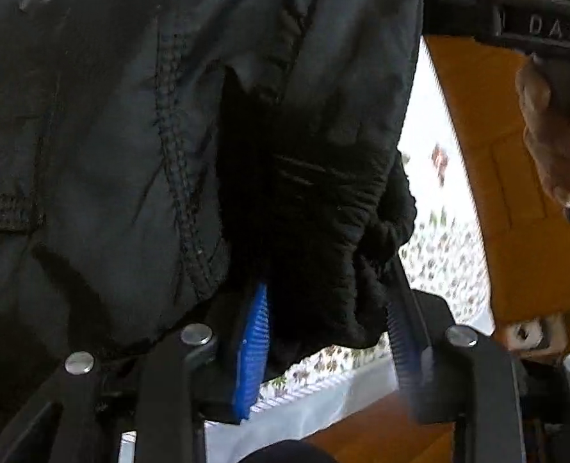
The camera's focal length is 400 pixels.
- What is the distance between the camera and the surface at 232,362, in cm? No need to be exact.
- about 8 cm
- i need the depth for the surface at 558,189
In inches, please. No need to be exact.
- about 6 in
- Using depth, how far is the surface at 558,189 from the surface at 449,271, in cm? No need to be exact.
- about 40 cm
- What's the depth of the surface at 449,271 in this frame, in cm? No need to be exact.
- about 53 cm
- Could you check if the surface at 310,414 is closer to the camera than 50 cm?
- yes
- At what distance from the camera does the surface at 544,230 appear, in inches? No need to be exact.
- about 51 in
